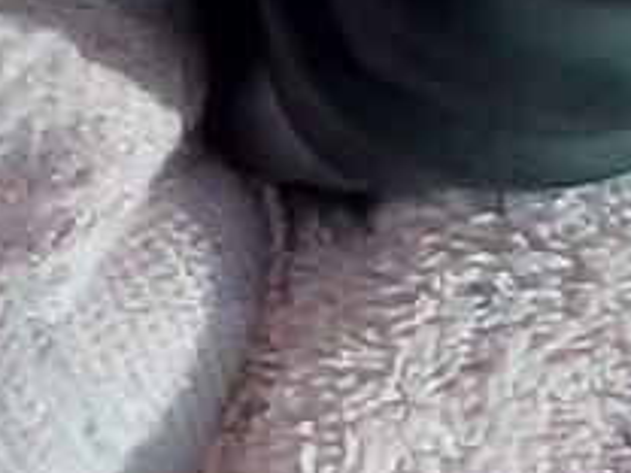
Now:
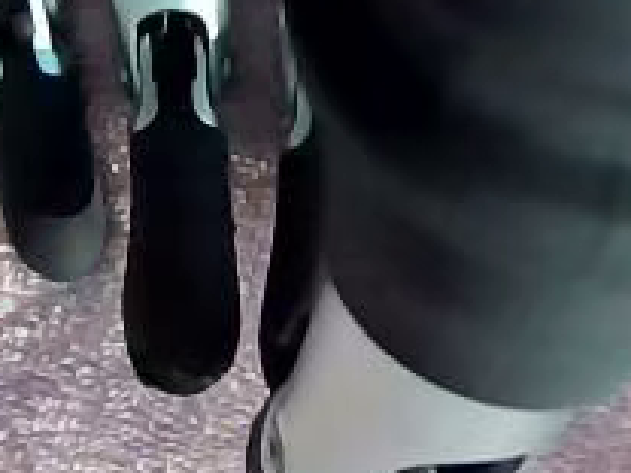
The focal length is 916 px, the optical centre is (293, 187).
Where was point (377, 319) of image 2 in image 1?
on the gripper
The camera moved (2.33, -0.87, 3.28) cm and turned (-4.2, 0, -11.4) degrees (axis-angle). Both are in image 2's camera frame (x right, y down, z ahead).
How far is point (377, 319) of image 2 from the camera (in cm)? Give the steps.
In image 1: it moves with the camera, so can't triangulate
Depth ≈ 7.4 cm
